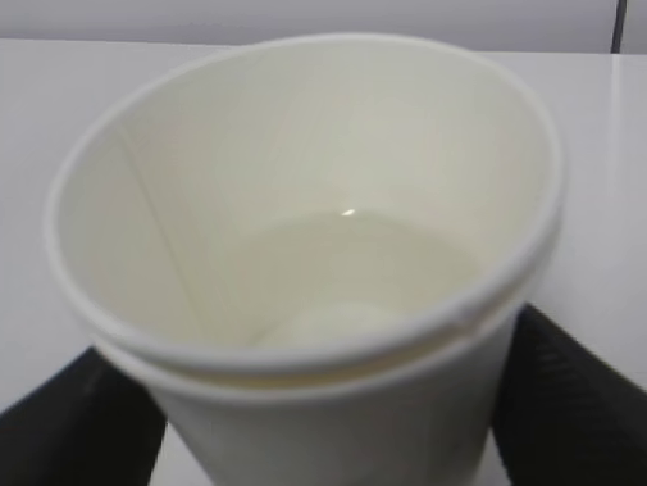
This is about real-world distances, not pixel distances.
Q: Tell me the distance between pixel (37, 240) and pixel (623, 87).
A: They're about 23.3 cm apart.
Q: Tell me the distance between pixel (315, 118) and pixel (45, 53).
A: They're about 31.5 cm apart.
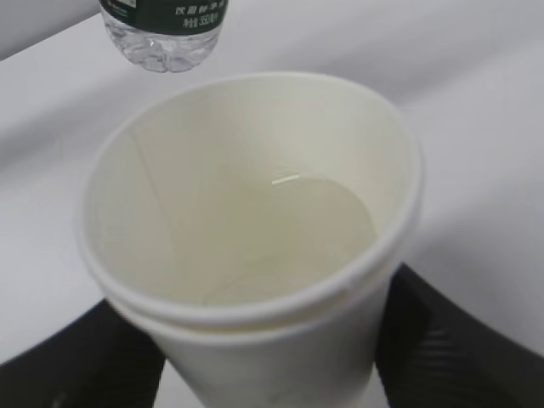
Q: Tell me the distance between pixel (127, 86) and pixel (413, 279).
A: They're about 39.9 cm apart.
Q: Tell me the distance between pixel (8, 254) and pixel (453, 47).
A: They're about 35.4 cm apart.
